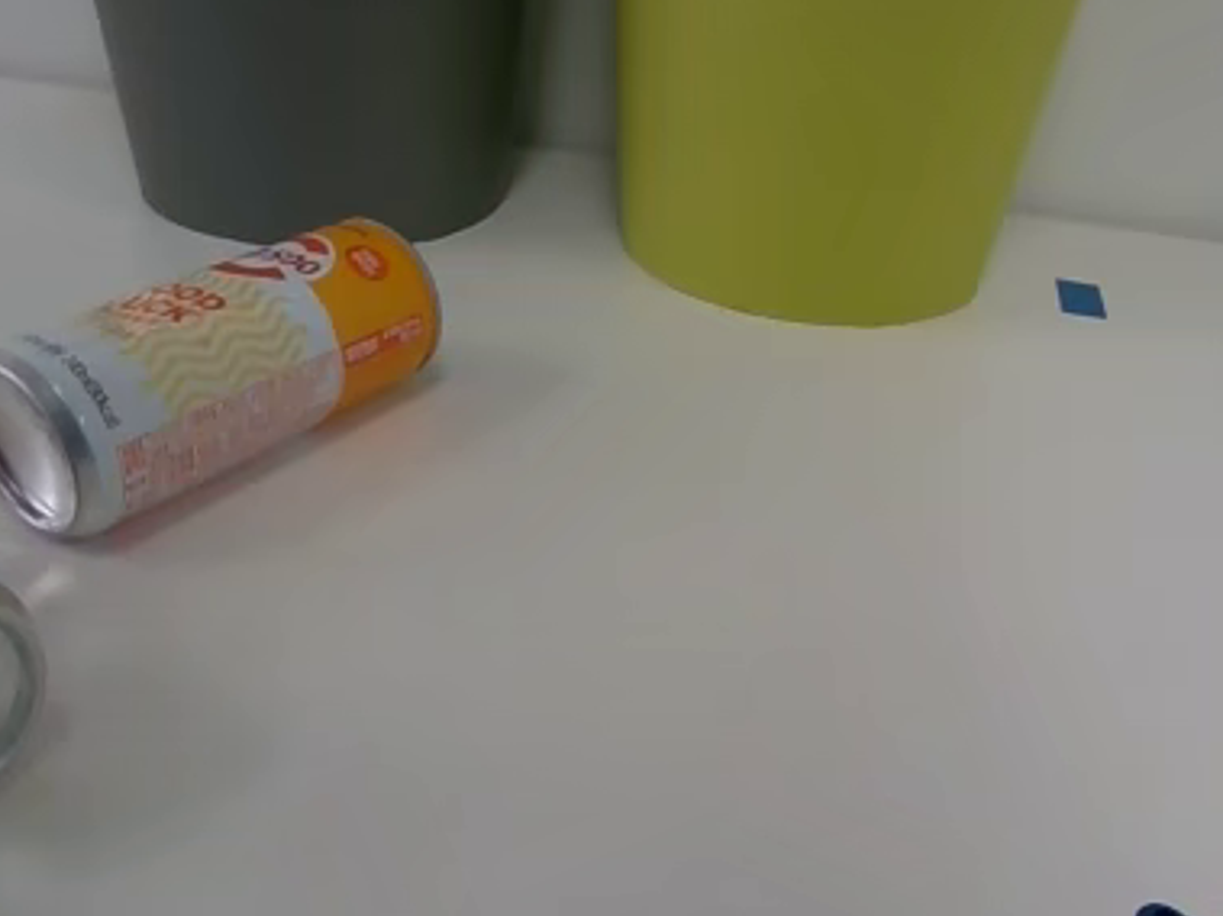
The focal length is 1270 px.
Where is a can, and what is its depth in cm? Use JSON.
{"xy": [101, 417], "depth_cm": 30.9}
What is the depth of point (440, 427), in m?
0.403
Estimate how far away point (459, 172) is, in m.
0.533
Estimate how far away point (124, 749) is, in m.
0.275
